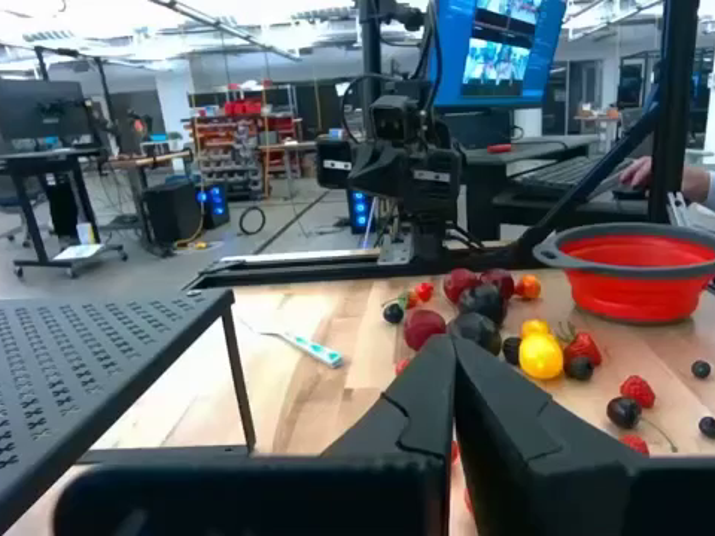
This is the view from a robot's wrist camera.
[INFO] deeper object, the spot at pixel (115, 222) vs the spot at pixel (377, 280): the spot at pixel (115, 222)
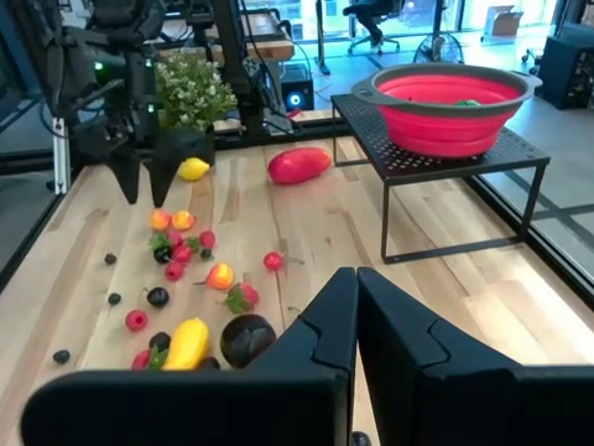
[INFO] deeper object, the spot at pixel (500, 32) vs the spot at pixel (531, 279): the spot at pixel (500, 32)
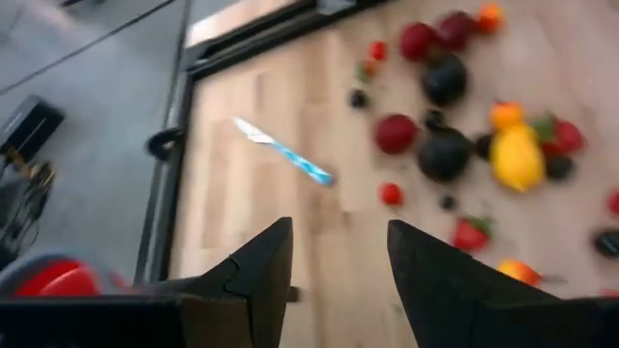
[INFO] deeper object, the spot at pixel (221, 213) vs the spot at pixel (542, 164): the spot at pixel (221, 213)
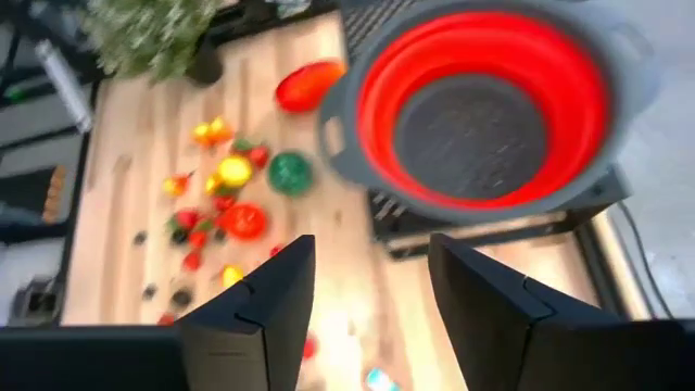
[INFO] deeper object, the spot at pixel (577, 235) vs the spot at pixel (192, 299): the spot at pixel (192, 299)
